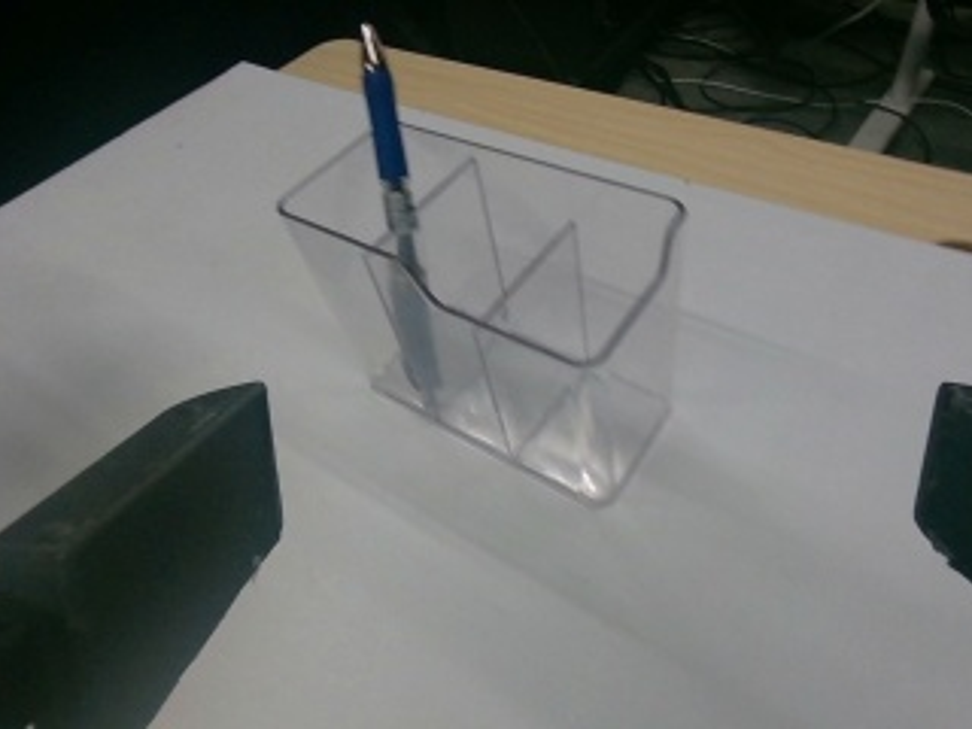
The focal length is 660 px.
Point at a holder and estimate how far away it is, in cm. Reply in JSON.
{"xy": [605, 366], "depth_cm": 18.9}
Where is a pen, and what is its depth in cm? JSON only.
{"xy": [393, 183], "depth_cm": 25.3}
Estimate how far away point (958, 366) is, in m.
0.27
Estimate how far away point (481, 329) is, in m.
0.20
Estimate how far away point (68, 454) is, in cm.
29.8
